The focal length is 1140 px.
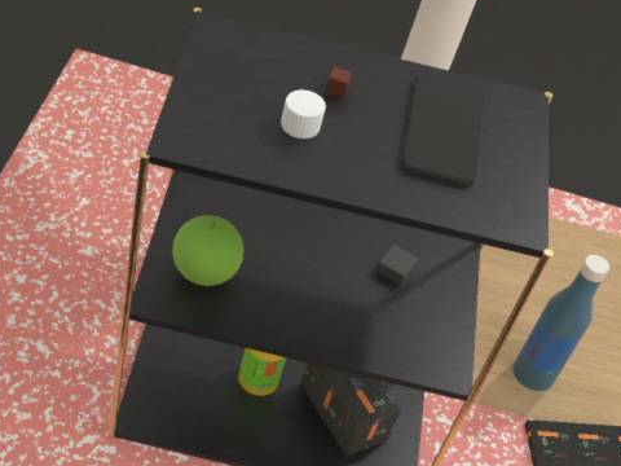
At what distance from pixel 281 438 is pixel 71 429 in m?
0.262

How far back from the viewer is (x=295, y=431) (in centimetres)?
144.2

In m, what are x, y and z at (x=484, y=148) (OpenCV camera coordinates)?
(0.173, -0.084, 1.153)

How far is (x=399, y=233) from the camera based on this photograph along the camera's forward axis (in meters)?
1.384

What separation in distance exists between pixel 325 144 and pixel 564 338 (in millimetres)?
544

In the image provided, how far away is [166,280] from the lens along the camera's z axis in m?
1.262

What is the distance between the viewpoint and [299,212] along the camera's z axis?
1375 millimetres

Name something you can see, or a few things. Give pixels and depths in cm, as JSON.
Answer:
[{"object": "bottle", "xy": [559, 328], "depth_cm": 148.6}, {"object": "box", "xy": [351, 407], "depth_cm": 140.2}, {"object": "block", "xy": [338, 82], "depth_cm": 115.2}]

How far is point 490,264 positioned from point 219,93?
721mm

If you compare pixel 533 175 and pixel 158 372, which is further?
pixel 158 372

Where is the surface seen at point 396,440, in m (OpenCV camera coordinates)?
(0.110, 0.266, 1.464)

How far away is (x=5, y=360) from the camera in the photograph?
4.721 ft

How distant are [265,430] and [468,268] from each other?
1.071 feet

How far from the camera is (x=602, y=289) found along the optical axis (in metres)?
1.739

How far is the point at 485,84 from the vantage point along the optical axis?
1224 millimetres

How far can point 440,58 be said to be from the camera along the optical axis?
150.3 cm
